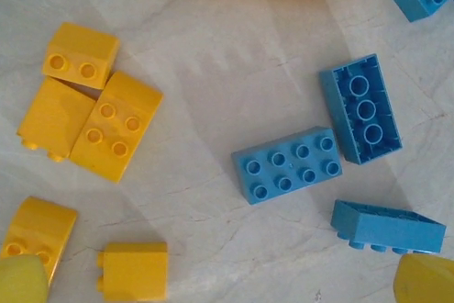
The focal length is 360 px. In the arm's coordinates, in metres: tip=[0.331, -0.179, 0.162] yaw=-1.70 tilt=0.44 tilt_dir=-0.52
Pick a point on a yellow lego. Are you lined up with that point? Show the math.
Yellow lego: at (134, 268)
Spot straight below the gripper: (179, 181)
Gap right in the picture ≈ -0.030 m
Gap up in the picture ≈ -0.050 m
Picture right, in the arm's axes = (cos(yaw), sin(yaw)) = (cos(-1.70), sin(-1.70)) = (-0.129, -0.992)
Picture up, in the arm's axes = (-sin(yaw), cos(yaw)) = (0.992, -0.129)
Move = gap right × picture right + gap up × picture up = -0.030 × (-0.129, -0.992) + (-0.050) × (0.992, -0.129) = (-0.046, 0.036) m
Goal = tip + move = (0.331, -0.179) + (-0.046, 0.036) = (0.285, -0.143) m
Distance to move = √((-0.046)² + 0.036²) = 0.058 m
Lined up (within 0.02 m)? 0.058 ≥ 0.02, so no
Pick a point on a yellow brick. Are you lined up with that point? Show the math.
Yellow brick: at (81, 53)
Spot straight below the gripper: (179, 181)
Gap right in the picture ≈ -0.054 m
Gap up in the picture ≈ 0.076 m
Picture right, in the arm's axes = (cos(yaw), sin(yaw)) = (cos(-1.70), sin(-1.70)) = (-0.129, -0.992)
Picture up, in the arm's axes = (-sin(yaw), cos(yaw)) = (0.992, -0.129)
Move = gap right × picture right + gap up × picture up = -0.054 × (-0.129, -0.992) + 0.076 × (0.992, -0.129) = (0.082, 0.044) m
Goal = tip + move = (0.331, -0.179) + (0.082, 0.044) = (0.413, -0.135) m
Distance to move = √(0.082² + 0.044²) = 0.093 m
Lined up (within 0.02 m)? 0.093 ≥ 0.02, so no
